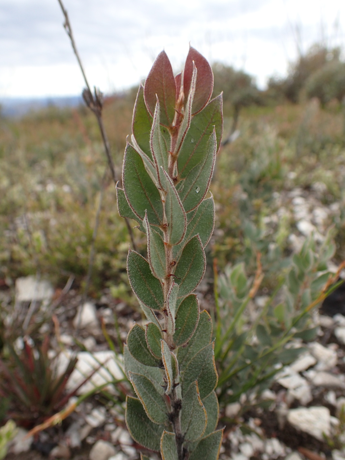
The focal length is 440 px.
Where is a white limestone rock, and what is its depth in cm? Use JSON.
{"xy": [89, 368], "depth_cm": 37.4}
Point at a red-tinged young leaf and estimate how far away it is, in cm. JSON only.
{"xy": [187, 113], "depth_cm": 12.1}
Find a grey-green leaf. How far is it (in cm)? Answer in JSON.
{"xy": [158, 147], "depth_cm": 12.2}
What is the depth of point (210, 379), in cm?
14.8
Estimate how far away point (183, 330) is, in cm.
14.4
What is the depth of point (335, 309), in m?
0.462
